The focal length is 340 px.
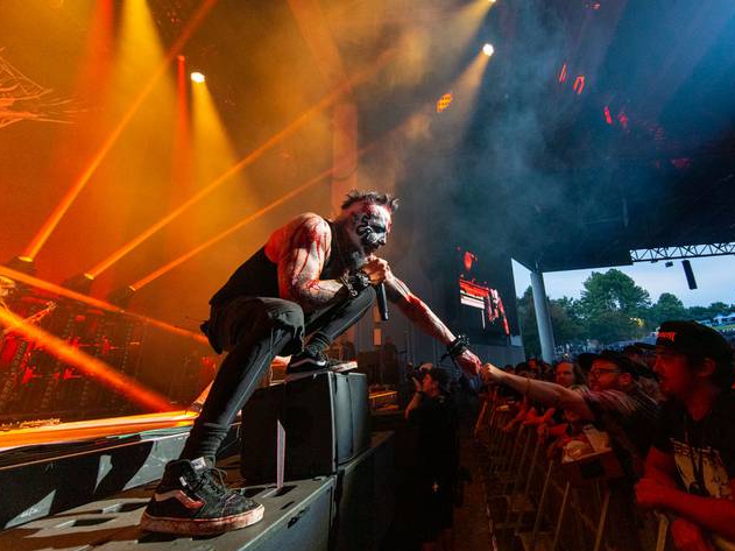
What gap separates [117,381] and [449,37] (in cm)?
1080

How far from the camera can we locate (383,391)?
20.8 ft

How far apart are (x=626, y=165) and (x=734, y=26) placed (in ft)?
12.3

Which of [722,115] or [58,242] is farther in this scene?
[722,115]

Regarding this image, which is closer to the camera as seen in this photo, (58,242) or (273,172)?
(58,242)

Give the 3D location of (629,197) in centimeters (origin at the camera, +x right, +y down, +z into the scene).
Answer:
(968, -287, 1227)

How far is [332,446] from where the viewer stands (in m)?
1.64

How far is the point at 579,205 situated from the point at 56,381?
16.1m

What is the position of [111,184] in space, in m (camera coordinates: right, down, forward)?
(-5.05, -1.79, 6.87)

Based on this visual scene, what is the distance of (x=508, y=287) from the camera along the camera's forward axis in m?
15.8

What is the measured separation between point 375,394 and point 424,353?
4238 millimetres

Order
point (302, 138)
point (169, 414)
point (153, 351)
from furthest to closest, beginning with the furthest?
point (302, 138) > point (153, 351) > point (169, 414)

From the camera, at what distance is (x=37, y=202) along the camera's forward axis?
5785 mm

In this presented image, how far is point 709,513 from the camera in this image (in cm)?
123

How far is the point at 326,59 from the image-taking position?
8.00 meters

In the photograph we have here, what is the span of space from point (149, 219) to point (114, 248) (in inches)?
36.0

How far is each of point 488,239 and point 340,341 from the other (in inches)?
391

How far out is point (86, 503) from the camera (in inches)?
57.4

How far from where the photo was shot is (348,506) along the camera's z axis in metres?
1.74

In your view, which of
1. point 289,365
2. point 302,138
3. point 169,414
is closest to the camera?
point 289,365

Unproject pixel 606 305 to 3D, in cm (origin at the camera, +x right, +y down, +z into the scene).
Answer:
(2379, 303, 3325)

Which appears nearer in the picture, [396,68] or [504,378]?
[504,378]

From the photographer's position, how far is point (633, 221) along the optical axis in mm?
14561
